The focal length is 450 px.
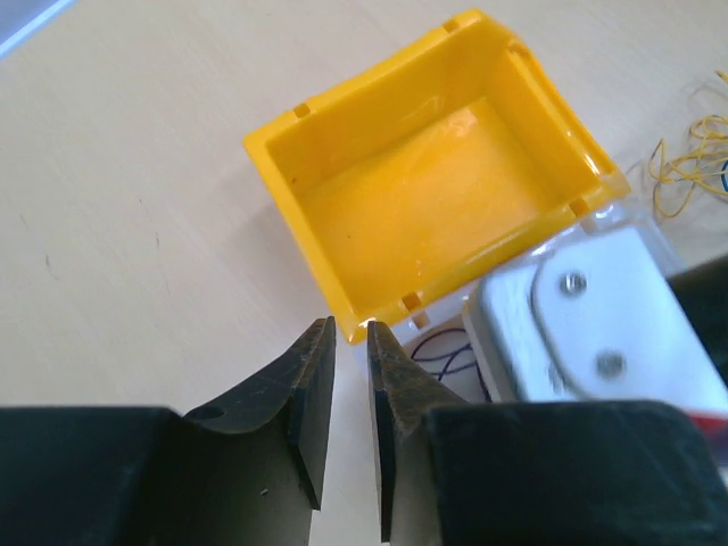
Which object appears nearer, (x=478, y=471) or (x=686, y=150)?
(x=478, y=471)

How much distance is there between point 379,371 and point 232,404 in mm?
32

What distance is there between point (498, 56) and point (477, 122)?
0.045 m

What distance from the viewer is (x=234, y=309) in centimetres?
28.8

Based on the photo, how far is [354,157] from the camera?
0.946 feet

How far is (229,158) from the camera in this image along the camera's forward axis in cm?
30.6

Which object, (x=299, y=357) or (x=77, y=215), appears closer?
(x=299, y=357)

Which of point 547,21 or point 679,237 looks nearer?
point 679,237

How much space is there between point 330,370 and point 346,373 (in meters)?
0.144

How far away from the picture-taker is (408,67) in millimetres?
248

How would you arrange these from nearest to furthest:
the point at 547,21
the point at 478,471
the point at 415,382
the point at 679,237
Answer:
the point at 478,471 → the point at 415,382 → the point at 679,237 → the point at 547,21

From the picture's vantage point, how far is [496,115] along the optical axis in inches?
11.36

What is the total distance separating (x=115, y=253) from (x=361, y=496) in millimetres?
227

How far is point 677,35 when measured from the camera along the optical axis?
29.6 centimetres

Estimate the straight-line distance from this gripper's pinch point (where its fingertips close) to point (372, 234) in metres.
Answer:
0.144

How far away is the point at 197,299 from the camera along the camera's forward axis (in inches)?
11.48

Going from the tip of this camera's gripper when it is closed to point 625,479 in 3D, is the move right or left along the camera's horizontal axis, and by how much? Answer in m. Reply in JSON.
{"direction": "right", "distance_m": 0.024}

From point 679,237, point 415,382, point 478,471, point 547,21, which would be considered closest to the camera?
point 478,471

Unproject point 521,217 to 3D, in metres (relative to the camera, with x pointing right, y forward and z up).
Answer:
(0.097, 0.280, 0.039)

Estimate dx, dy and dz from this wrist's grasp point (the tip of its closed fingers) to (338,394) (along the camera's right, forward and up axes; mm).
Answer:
(-12, 125, -54)

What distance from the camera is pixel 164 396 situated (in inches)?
11.14

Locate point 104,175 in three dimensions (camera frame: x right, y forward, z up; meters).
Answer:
(-0.187, 0.313, 0.074)

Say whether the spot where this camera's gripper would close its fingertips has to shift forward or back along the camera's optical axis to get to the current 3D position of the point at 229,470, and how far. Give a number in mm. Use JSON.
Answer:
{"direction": "back", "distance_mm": 101}

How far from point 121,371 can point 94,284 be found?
0.062 m

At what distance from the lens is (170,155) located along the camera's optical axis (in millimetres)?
311

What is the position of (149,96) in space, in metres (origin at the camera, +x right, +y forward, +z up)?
(-0.158, 0.320, 0.133)

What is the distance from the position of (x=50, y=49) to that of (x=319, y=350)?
372mm
